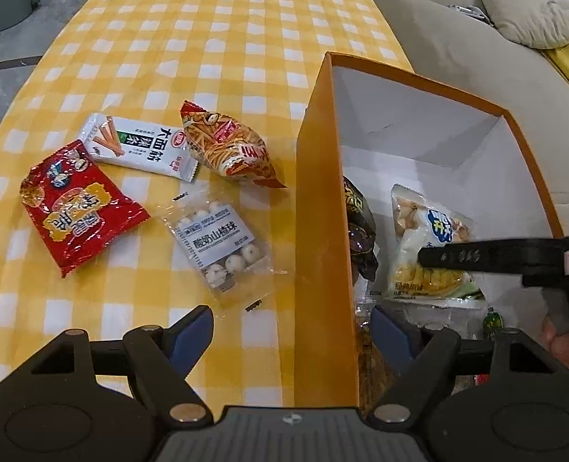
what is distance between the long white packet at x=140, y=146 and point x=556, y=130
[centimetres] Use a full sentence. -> Going straight from the long white packet at x=140, y=146 to point x=556, y=130 covers 76.6 cm.
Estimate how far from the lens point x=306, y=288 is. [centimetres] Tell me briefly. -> The range from the camera to point x=306, y=288 is 24.5 cm.
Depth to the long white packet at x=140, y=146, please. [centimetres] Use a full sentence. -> In this image, the depth of the long white packet at x=140, y=146 is roughly 30.6 cm.
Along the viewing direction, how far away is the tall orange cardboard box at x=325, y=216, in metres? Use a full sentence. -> From the viewpoint of this photo, the tall orange cardboard box at x=325, y=216 is 0.217 m away.
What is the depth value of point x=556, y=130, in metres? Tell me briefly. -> Point x=556, y=130 lies at roughly 0.546 m from the camera.
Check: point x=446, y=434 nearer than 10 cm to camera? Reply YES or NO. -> YES
